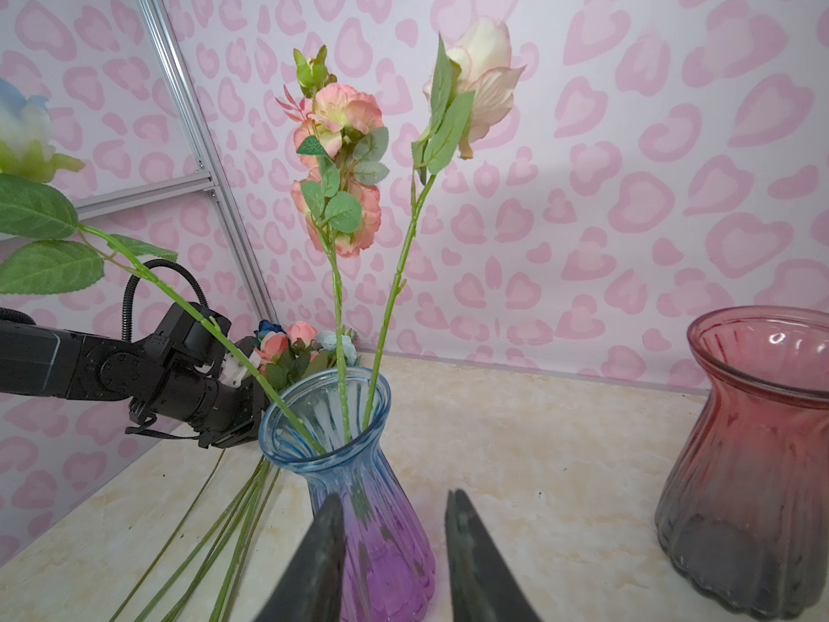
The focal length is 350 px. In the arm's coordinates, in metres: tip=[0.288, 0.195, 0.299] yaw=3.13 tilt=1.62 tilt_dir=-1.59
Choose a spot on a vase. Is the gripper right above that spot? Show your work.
Vase: at (798, 368)
Where the gripper would land: below the image
Error right in the image: about 0.265 m
Error up in the image: about 0.134 m
Image right, in the arm's axes = (cos(yaw), sin(yaw)) = (cos(3.13), sin(3.13)) = (-1.000, 0.012)
Image up, in the arm's axes = (-sin(yaw), cos(yaw)) = (-0.012, -1.000)
Move = error right * image right + error up * image up = 0.265 * (-1.000, 0.012) + 0.134 * (-0.012, -1.000) = (-0.267, -0.131) m
Goal = tip + move = (0.288, 0.195) + (-0.267, -0.131) = (0.021, 0.064) m
Distance to move = sqrt((-0.267)^2 + (-0.131)^2) = 0.297 m
Lined up (within 0.02 m)? 0.297 >= 0.02, so no
